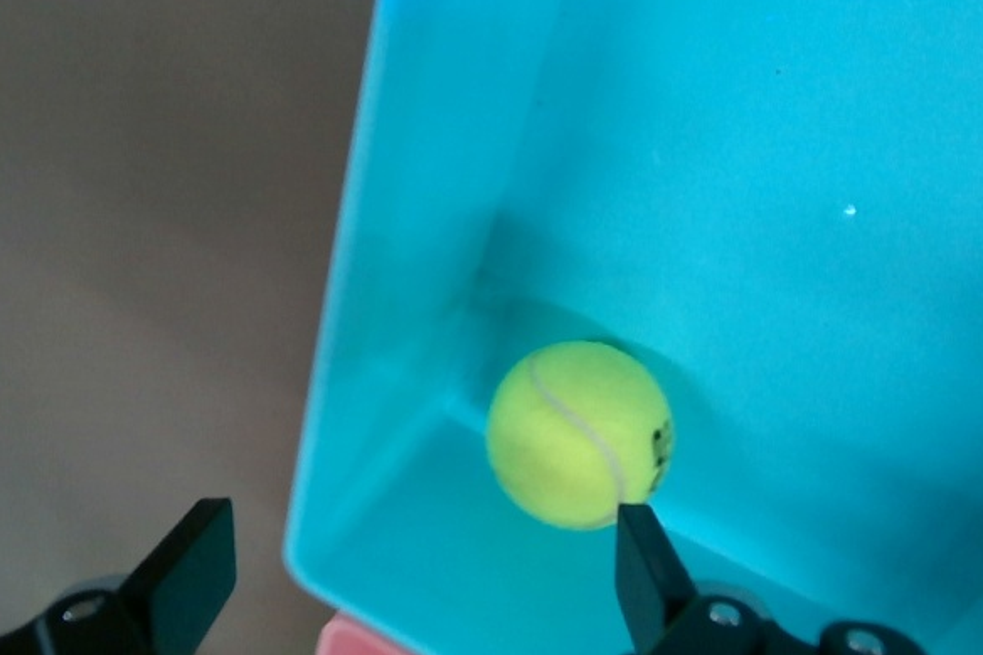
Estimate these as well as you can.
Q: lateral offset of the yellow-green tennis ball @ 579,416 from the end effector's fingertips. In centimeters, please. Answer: right by 4.4 cm
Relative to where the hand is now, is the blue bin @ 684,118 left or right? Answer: right
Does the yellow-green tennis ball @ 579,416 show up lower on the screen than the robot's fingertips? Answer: no
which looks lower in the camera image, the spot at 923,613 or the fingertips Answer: the spot at 923,613
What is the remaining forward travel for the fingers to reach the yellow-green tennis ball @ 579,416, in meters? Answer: around 0.039 m
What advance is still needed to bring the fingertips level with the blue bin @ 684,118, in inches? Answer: around 2.4 in
